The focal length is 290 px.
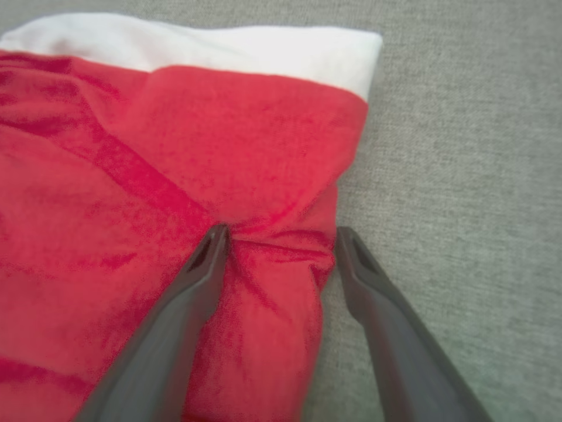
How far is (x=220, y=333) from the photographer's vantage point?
3.48 inches

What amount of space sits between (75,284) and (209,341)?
5.1 centimetres

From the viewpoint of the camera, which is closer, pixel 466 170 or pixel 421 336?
pixel 421 336

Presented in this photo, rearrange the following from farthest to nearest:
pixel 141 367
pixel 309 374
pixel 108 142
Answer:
pixel 108 142 → pixel 309 374 → pixel 141 367

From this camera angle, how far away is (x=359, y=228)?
96mm

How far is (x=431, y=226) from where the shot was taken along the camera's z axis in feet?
0.303

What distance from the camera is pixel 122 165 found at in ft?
0.326

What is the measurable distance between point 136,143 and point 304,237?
6.5 centimetres

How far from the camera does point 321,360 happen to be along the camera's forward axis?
8.7 centimetres

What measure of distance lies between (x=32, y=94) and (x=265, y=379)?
0.131 metres

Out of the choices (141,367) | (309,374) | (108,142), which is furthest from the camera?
(108,142)

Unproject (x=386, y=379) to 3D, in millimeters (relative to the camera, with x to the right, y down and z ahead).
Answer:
(24, 38, 66)

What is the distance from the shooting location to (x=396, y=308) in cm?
7.1

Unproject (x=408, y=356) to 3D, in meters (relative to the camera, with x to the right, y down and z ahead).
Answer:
(0.028, 0.031, 0.062)

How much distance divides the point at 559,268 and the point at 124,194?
0.139 metres

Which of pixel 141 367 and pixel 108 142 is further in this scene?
pixel 108 142

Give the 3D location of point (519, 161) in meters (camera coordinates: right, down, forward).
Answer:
(0.078, -0.016, 0.094)

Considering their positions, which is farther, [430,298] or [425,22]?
[425,22]

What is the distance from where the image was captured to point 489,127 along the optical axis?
9.9 centimetres

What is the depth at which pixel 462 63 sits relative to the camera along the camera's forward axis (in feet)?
0.359

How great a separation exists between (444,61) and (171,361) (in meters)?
0.135

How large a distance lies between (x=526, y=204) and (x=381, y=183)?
0.142 ft

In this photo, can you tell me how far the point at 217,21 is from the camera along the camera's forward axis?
14.1cm
